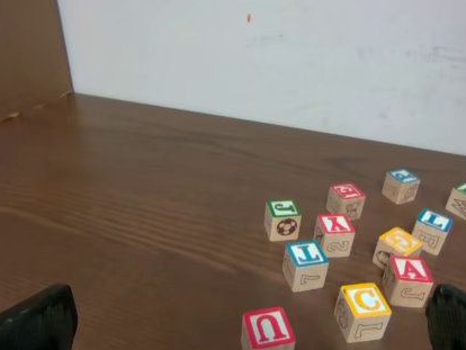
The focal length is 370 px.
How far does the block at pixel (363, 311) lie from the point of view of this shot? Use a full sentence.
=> The camera's distance to the block at pixel (363, 311) comes out to 26.6cm.
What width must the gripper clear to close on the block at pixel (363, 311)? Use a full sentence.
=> The block at pixel (363, 311) measures 4.3cm across.
